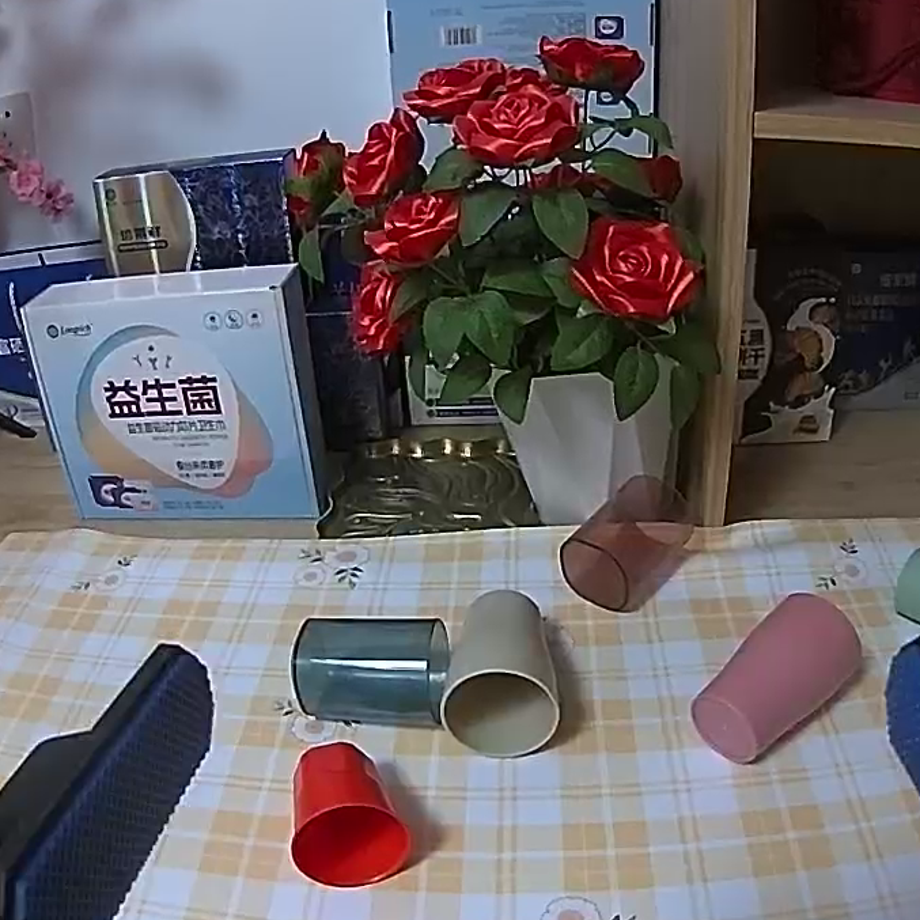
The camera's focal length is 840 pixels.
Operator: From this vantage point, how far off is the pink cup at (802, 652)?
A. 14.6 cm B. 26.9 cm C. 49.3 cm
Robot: C
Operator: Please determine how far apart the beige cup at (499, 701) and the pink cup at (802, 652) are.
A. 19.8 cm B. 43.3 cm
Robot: A
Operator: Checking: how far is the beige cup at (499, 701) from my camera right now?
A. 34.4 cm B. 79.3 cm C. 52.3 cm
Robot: C
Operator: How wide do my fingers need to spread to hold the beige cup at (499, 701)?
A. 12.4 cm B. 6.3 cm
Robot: B
